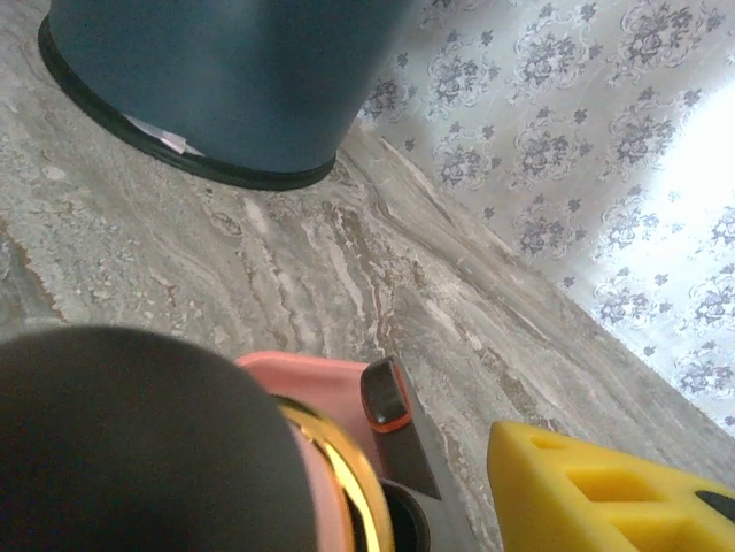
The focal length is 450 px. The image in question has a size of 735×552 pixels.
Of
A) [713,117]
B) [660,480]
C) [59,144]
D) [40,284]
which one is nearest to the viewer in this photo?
[660,480]

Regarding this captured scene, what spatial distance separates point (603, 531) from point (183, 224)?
0.258 m

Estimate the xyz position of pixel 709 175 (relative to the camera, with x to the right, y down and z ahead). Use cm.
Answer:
(31.1, -9.2, 40.6)

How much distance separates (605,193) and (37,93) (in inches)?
18.57

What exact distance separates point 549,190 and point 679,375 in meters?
0.253

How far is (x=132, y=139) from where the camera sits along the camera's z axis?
28.1 cm

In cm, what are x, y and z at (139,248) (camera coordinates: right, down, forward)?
(-12.2, -1.5, 23.7)

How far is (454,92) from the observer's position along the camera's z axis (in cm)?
46.1

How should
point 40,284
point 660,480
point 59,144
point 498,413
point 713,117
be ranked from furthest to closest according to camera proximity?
point 713,117, point 498,413, point 59,144, point 40,284, point 660,480

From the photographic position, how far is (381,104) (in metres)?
0.496

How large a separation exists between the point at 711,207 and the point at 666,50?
14.9 cm

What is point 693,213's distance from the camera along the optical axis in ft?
1.385

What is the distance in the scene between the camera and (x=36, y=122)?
0.254 meters

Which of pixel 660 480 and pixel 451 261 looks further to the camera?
pixel 451 261

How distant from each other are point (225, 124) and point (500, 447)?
0.263m

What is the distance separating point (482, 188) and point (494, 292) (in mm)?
134

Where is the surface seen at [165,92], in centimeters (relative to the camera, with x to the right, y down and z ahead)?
(-12.2, -11.0, 26.7)

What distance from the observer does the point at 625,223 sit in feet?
1.471

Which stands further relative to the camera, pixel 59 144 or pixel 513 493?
pixel 59 144

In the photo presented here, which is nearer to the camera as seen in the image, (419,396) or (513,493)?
(513,493)

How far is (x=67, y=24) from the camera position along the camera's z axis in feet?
0.879

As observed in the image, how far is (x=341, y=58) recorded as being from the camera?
0.282 metres

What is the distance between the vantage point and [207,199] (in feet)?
0.949
